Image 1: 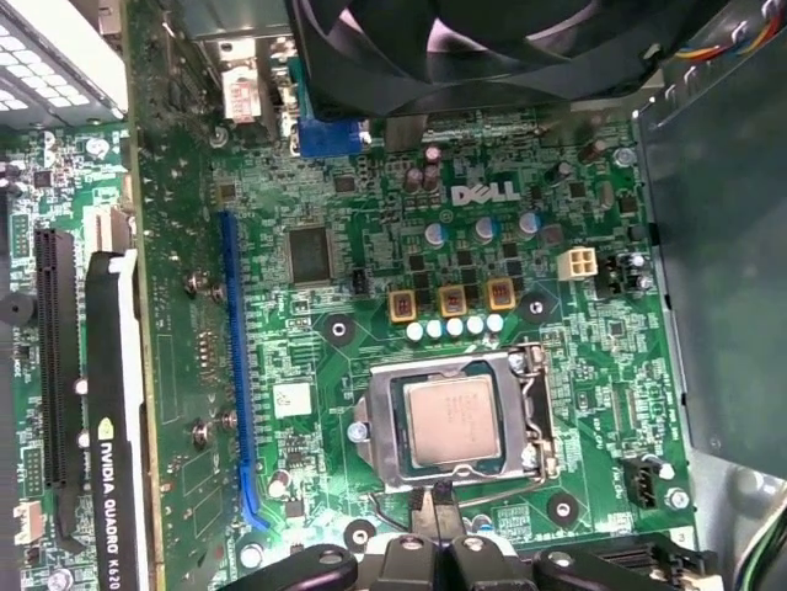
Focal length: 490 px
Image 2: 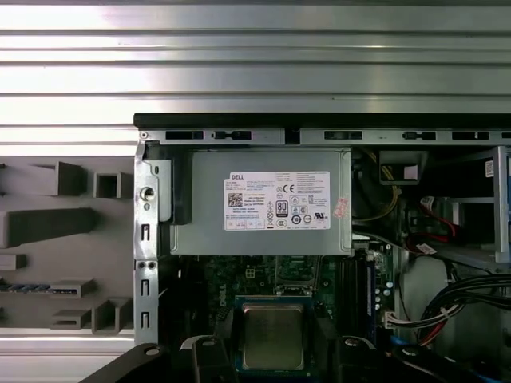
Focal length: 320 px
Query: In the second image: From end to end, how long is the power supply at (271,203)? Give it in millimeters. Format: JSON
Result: {"estimate_mm": 108}
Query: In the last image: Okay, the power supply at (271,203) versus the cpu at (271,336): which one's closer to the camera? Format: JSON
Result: {"estimate": "cpu"}
